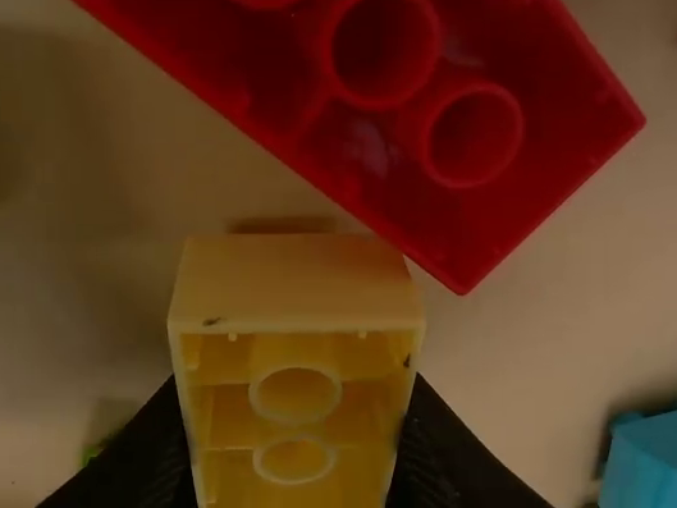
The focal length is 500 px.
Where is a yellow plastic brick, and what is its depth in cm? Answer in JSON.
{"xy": [296, 329], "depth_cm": 6.3}
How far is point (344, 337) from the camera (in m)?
0.068
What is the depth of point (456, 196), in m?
0.063
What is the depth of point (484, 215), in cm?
6.5
